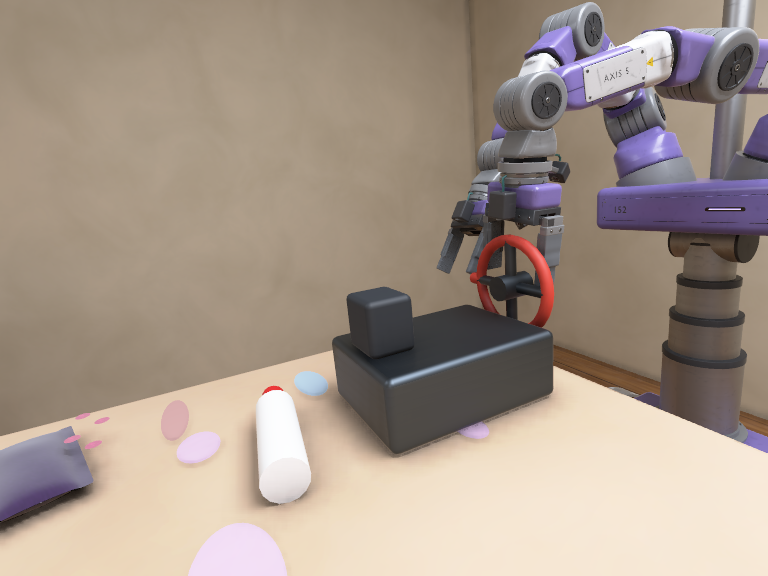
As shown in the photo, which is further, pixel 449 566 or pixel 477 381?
pixel 477 381

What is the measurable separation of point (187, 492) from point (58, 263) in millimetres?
2061

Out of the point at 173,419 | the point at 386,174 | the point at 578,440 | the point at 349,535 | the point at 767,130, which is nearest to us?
the point at 349,535

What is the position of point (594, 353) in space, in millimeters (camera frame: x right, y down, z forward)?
(1171, 364, 2306)

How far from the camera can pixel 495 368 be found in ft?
1.585

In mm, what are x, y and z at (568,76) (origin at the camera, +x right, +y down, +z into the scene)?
(227, -260, 510)

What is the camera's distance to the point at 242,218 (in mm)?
2286

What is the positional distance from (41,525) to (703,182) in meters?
1.158

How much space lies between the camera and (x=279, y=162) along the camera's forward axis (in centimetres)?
232.4

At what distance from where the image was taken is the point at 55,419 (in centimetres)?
205.4

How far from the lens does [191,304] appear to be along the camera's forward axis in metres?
2.243

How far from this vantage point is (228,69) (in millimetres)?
2138

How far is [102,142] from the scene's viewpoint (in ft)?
6.419

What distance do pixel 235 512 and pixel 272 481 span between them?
4.7cm

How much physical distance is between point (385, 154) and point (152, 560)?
8.195 ft

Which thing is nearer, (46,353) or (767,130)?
(767,130)

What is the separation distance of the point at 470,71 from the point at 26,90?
95.00 inches

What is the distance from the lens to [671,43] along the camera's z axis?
53.4 cm

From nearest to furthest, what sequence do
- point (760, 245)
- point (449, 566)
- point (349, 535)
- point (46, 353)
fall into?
point (449, 566), point (349, 535), point (760, 245), point (46, 353)

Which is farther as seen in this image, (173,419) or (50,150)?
(50,150)

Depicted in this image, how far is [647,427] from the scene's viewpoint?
0.455 meters

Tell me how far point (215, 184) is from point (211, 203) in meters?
0.102

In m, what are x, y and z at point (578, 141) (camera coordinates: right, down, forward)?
(1.010, -0.761, 2.153)
